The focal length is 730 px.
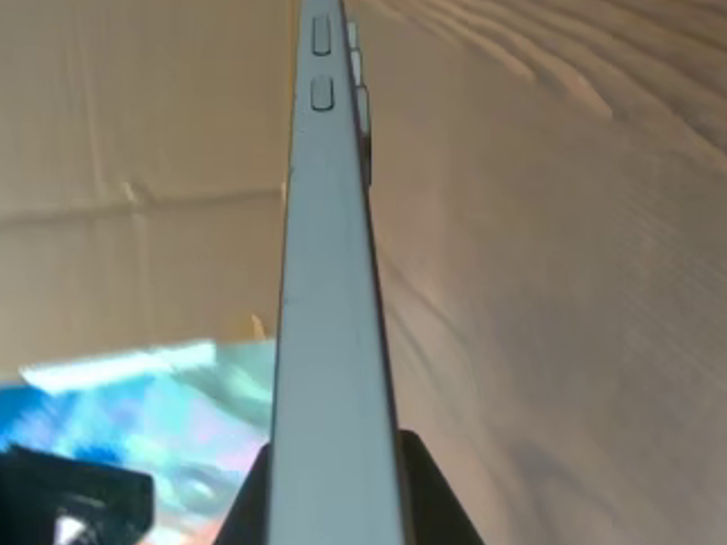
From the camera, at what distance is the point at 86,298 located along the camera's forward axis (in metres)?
0.84

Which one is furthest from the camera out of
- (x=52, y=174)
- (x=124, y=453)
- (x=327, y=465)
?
(x=124, y=453)

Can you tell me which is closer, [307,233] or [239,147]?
[307,233]

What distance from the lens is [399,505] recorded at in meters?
0.07

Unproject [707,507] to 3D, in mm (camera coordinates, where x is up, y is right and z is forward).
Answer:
(-94, 137, 307)

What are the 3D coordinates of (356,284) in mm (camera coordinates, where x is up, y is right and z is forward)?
(-1, -1, 83)

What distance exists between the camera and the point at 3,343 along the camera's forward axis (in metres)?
0.83

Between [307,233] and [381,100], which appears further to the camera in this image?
[381,100]

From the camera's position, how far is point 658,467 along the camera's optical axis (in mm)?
330

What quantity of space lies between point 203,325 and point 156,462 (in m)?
0.23

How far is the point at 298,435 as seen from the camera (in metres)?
0.07

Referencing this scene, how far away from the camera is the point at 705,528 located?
12.21 inches

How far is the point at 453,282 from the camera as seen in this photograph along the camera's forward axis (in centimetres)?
49.1

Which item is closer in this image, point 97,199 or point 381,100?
point 381,100

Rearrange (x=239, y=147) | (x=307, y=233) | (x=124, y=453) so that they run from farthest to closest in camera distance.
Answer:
1. (x=124, y=453)
2. (x=239, y=147)
3. (x=307, y=233)

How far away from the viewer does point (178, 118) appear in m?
0.77

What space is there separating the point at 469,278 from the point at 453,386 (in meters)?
0.09

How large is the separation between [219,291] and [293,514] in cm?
85.1

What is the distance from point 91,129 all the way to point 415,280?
0.41 meters

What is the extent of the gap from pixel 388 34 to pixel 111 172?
1.273 ft

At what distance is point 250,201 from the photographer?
85.3cm

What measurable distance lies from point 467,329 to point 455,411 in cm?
6.8

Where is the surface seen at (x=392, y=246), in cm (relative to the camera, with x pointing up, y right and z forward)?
(2.1, 2.2, 58.7)
